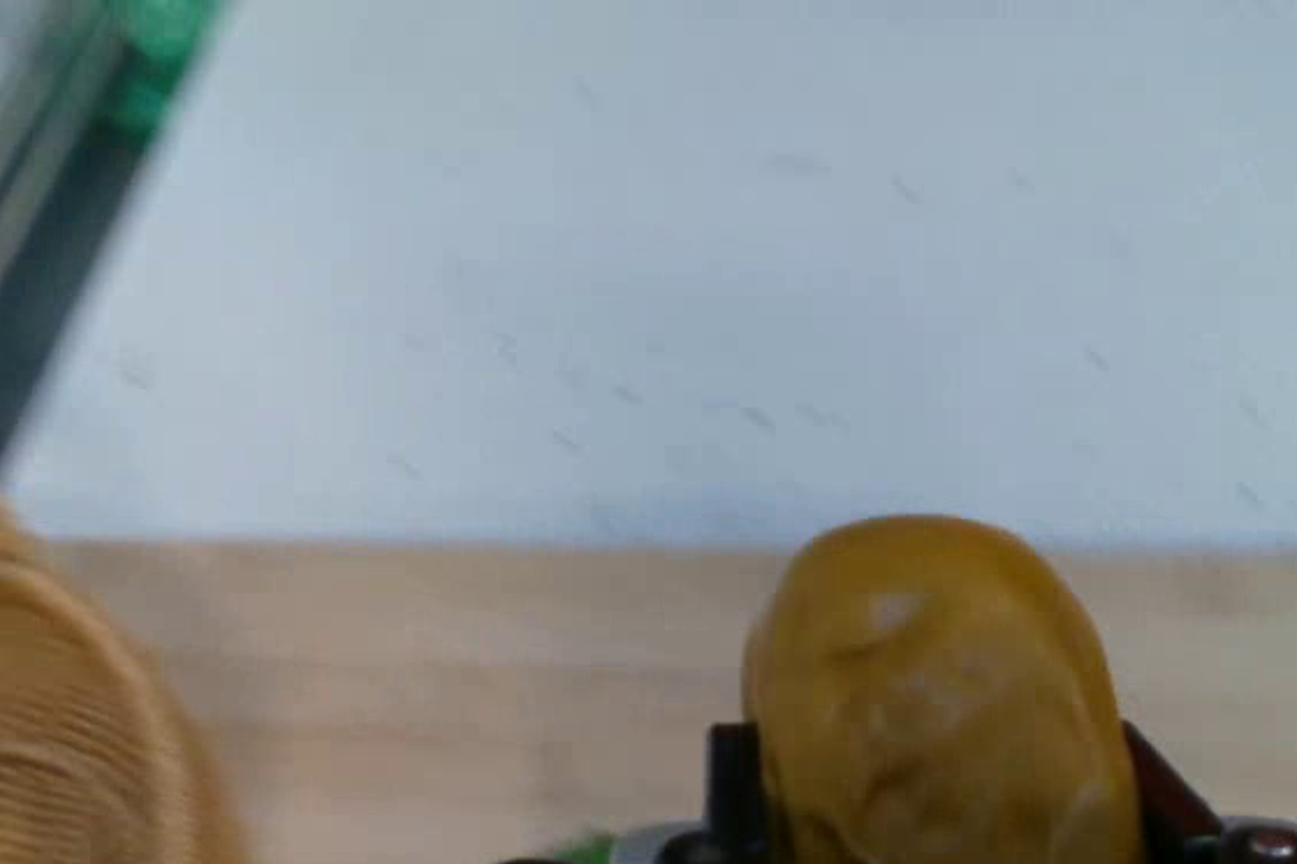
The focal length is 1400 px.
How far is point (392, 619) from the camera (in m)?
0.485
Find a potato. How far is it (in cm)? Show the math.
Position in the image: (943, 774)
Edge pixels: (780, 817), (1125, 736)
Span in the image = sqrt((1125 - 780)^2 + (817 - 736)^2) = 354 px
True span: about 4.0 cm
Distance = focal length * true span / span in the image = 1400 * 4.0 / 354 = 15.8 cm
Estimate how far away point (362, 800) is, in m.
0.456
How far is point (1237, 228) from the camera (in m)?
0.503
